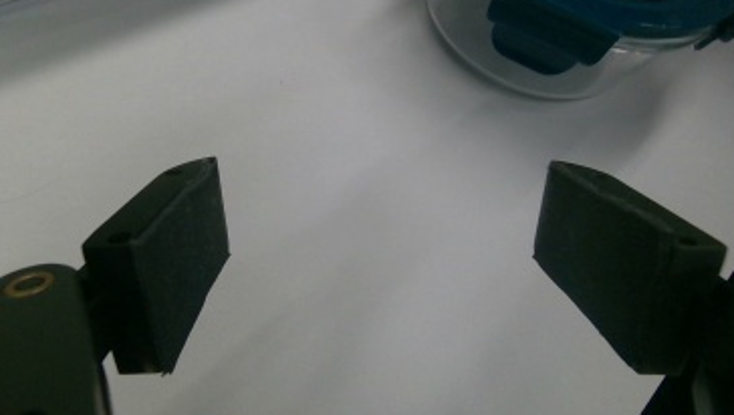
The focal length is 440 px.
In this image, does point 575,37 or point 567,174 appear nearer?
point 567,174

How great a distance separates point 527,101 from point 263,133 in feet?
0.466

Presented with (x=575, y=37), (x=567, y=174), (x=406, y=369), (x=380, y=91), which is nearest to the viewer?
(x=567, y=174)

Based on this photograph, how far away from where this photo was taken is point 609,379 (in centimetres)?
17.4

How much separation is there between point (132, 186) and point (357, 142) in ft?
0.317

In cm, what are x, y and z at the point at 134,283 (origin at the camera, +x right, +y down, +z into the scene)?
(-3.8, 1.2, 6.9)

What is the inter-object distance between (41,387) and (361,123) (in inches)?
6.80

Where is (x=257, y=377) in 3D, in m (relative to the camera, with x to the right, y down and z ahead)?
(-0.037, 0.057, 0.147)

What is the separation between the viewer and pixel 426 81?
22.8cm

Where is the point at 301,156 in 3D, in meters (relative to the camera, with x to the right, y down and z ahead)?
(-0.029, -0.023, 0.192)

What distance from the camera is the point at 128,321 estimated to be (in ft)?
0.236

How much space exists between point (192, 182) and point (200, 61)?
0.458ft

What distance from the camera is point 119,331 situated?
2.85 inches

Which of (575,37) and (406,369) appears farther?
(575,37)

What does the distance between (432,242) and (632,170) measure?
123 millimetres

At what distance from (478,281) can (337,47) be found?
0.450ft

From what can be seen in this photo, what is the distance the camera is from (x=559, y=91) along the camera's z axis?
0.245 metres

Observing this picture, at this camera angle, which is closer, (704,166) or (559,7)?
(559,7)

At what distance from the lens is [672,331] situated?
0.255ft

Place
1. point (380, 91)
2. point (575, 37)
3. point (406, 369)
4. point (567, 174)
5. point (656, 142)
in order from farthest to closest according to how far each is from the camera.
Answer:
point (656, 142) > point (380, 91) > point (575, 37) > point (406, 369) > point (567, 174)

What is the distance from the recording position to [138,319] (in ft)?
0.235

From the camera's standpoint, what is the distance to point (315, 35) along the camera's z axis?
22.7cm

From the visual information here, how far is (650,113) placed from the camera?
0.253 m
